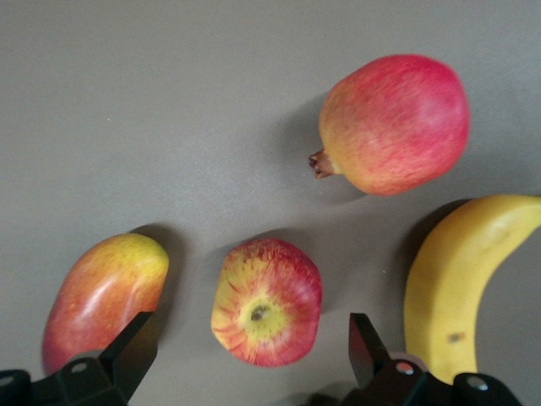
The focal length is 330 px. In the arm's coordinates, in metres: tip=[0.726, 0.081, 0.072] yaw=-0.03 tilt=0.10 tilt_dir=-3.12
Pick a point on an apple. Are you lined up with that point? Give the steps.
Apple: pixel (266, 312)
Going straight down, the gripper lands at: (257, 317)
Offset right in the picture ≈ 0.005 m
Offset up in the picture ≈ 0.002 m
Picture right, in the arm's axes = (cos(yaw), sin(yaw)) = (cos(-0.03), sin(-0.03)) = (1.000, -0.030)
Picture up, in the arm's axes = (-sin(yaw), cos(yaw)) = (0.030, 1.000)
Move = offset right · picture right + offset up · picture up = 0.005 · (1.000, -0.030) + 0.002 · (0.030, 1.000) = (0.005, 0.002) m
Target = tip + move = (0.726, 0.081) + (0.005, 0.002) = (0.731, 0.083) m
Length of the move = √(0.005² + 0.002²) = 0.005 m
Lined up (within 0.02 m)? 0.005 < 0.02, so yes
